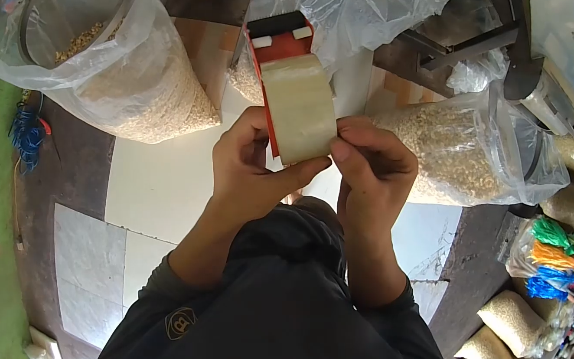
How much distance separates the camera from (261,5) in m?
0.624

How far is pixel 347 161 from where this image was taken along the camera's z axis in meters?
0.207

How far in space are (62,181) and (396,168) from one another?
2.017 m

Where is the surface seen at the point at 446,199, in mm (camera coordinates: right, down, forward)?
(550, 78, 801)

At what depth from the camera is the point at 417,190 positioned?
898mm

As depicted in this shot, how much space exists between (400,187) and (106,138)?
165.4 centimetres

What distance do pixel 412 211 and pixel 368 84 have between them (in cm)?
92.5

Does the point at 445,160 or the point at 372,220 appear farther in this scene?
the point at 445,160

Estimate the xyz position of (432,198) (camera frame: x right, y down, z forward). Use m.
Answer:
(0.537, 0.078, 0.876)

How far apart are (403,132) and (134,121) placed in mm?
933

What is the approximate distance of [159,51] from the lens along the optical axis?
23.91 inches

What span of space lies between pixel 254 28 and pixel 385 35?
49.9 centimetres

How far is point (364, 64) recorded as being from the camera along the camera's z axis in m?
1.501

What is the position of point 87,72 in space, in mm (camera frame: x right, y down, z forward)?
(-339, -180, 335)

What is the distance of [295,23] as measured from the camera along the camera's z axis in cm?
22.3

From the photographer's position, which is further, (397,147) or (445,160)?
(445,160)

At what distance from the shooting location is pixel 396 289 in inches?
13.33

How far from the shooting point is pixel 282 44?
0.771 ft

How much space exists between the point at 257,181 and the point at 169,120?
89.9cm

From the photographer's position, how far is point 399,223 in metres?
1.729
